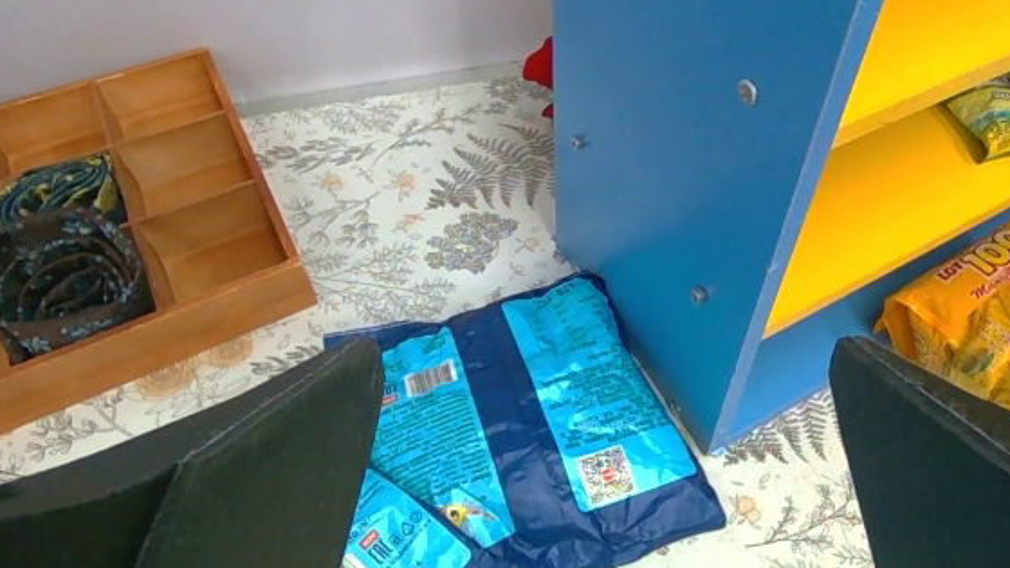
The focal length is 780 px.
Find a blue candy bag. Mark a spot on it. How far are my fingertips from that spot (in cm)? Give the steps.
Where the fingertips would meet: pixel (610, 344), depth ≈ 14.9 cm
Blue candy bag: pixel (531, 440), depth ≈ 44.4 cm
Forward = object depth - fingertip depth = 44.4 - 14.9 = 29.5 cm
Right of the fingertips ≈ -5.0 cm
Down from the fingertips ≈ 9.3 cm
Straight-line distance = √(forward² + right² + down²) = √(29.5² + (-5.0)² + 9.3²) = 31.3 cm
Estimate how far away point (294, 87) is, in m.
0.69
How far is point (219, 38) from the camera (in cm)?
63.4
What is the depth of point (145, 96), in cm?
62.8
